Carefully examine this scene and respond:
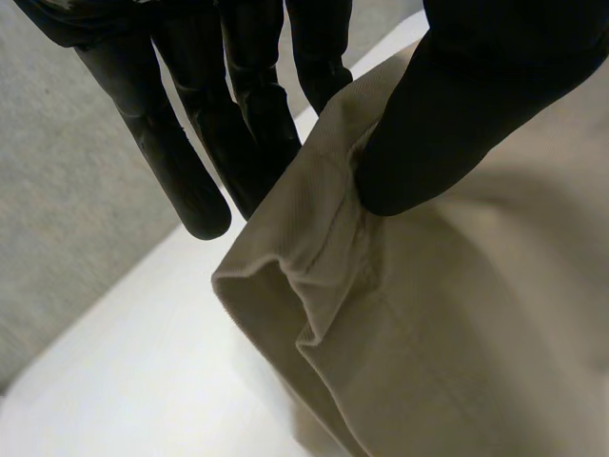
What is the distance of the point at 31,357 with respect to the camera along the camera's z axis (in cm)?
67.9

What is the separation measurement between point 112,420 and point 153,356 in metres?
0.08

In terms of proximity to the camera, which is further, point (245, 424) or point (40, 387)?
point (40, 387)

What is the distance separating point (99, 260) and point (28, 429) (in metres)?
0.30

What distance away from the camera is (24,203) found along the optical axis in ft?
2.06

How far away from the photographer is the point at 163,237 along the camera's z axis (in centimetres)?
75.8

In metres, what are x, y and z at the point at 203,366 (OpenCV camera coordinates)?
(-0.105, 0.138, 0.381)

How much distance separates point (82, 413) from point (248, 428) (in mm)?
279

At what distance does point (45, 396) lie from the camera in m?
0.54

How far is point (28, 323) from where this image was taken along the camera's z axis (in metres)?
0.67

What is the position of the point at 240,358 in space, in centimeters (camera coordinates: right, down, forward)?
(-6.3, 12.2, 35.8)

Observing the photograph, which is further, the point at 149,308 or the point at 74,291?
the point at 74,291

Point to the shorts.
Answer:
[457,333]

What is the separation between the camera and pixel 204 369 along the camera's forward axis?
0.38 meters

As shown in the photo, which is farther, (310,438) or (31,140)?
(31,140)

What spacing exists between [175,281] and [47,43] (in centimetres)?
44.0

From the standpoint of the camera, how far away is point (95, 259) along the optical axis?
27.65 inches

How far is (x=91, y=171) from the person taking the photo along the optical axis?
26.35 inches
